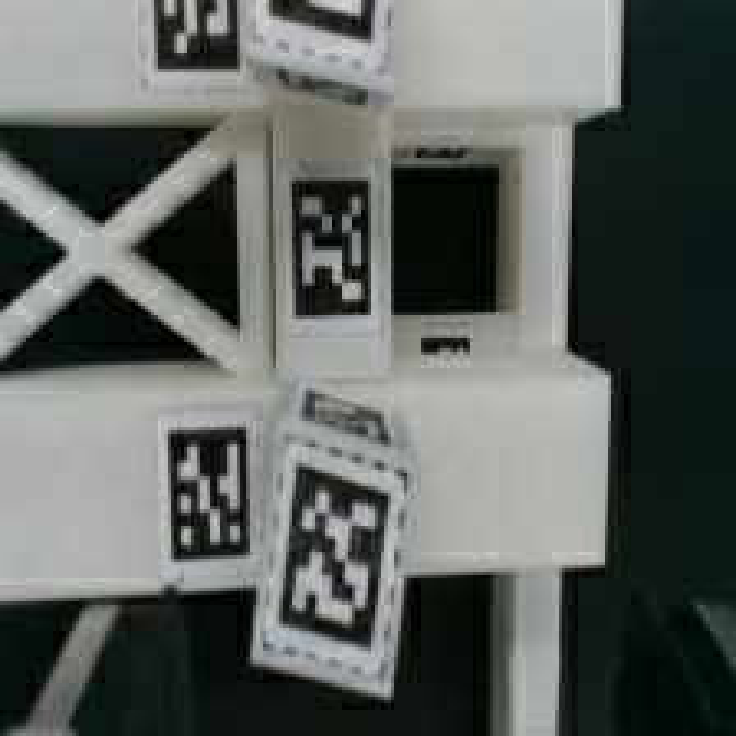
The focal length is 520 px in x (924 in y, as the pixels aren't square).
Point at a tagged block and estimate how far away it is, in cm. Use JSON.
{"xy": [330, 593], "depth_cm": 10.9}
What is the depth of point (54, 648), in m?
0.228
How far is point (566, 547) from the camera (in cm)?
14.4
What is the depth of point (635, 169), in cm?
22.8
